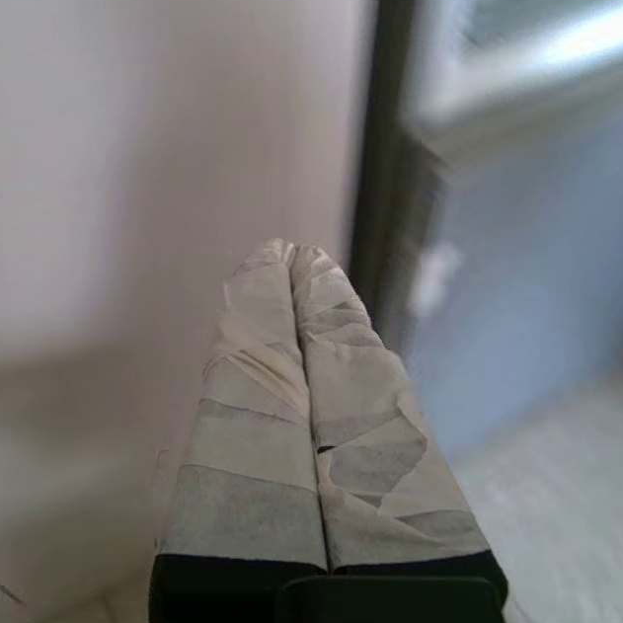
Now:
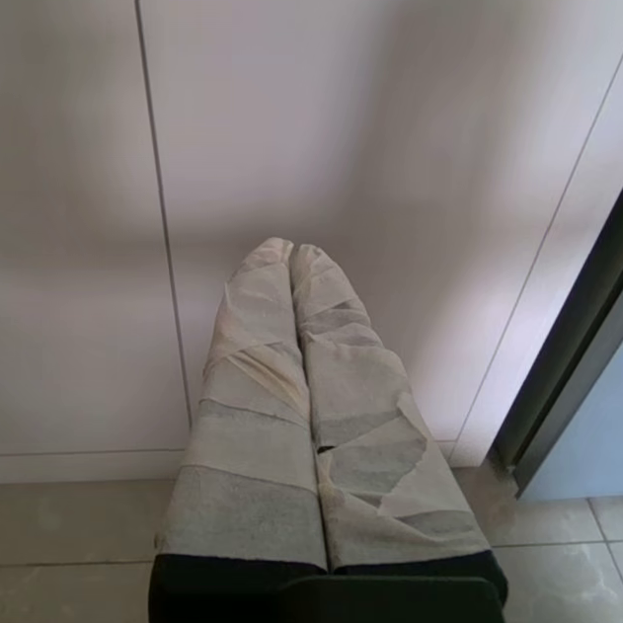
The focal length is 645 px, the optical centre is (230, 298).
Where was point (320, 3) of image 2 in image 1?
out of view
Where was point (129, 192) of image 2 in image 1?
out of view
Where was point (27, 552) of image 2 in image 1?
out of view
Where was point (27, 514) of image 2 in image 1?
out of view
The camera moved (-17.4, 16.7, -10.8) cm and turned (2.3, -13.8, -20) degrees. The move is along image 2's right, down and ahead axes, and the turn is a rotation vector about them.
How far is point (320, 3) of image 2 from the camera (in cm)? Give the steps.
Same point in image 1: out of view, so can't triangulate
Depth ~ 56.5 cm
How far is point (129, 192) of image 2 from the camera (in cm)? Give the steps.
Same point in image 1: out of view, so can't triangulate
Depth ~ 71.1 cm
